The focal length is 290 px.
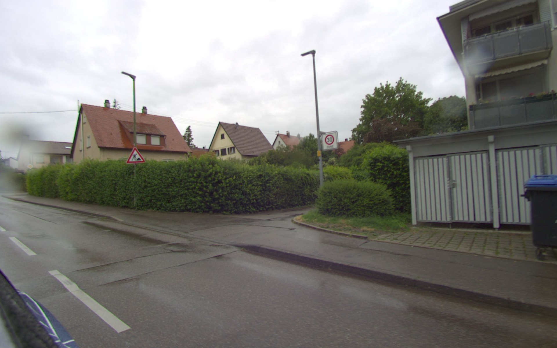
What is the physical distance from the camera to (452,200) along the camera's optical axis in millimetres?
7091

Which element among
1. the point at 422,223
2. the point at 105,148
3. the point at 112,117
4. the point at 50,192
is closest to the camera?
the point at 422,223

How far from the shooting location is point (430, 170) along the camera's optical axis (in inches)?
292

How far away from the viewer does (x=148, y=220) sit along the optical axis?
1299 cm

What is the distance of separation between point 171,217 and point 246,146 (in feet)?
114

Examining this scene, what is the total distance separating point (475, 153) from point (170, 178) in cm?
1095

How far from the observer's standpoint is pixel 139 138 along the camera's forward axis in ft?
106

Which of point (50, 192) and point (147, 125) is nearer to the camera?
point (50, 192)

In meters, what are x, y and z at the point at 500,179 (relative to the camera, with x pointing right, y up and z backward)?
(4.99, -0.14, -6.39)

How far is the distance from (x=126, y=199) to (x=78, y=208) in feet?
14.9

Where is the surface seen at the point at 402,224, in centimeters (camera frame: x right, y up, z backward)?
(345, -133, -776)

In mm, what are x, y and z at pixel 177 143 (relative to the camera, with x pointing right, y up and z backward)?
(-12261, 3665, -36567)

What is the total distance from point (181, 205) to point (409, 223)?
9.09 meters

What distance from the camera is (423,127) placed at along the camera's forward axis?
111 ft

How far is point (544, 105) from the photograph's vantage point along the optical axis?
1077 cm

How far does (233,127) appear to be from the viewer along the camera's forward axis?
4872 centimetres

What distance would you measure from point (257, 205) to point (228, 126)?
115 ft

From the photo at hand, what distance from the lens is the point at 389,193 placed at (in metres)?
8.82

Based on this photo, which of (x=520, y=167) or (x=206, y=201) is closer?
(x=520, y=167)

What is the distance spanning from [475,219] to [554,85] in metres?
9.03

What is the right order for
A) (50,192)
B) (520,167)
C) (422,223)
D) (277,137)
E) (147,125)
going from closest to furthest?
(520,167) < (422,223) < (50,192) < (147,125) < (277,137)

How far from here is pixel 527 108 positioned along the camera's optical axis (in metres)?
11.0

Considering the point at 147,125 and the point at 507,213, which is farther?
the point at 147,125
